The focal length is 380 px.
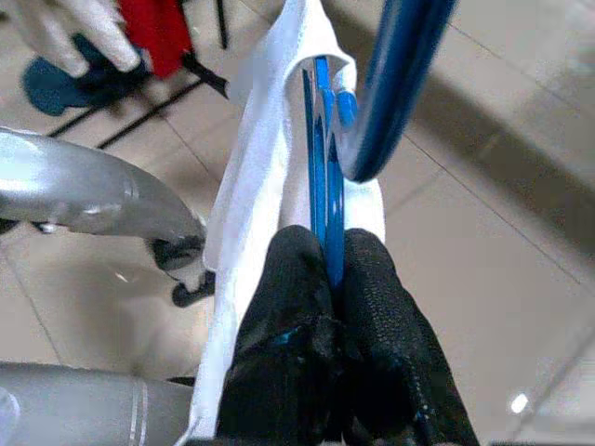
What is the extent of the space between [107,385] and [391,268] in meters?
0.367

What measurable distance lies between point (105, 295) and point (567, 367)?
1.148m

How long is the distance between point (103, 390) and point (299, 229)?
1.147ft

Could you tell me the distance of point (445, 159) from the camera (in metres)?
1.120

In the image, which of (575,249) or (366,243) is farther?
(575,249)

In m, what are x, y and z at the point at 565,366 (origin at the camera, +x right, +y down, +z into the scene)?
(0.630, 0.351, 0.858)

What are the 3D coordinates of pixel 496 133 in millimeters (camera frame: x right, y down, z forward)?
(634, -264, 1167)

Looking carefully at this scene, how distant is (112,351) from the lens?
89.7 centimetres

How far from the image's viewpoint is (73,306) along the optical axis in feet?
3.132

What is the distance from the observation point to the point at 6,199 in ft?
1.191

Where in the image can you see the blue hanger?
(394,74)

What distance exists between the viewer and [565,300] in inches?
36.41

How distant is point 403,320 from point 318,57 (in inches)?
4.46

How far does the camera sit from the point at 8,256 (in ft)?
3.404

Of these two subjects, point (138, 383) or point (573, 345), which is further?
point (573, 345)

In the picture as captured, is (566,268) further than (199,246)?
Yes

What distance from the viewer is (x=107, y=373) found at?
1.176 ft

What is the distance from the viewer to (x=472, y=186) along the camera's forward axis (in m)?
1.075
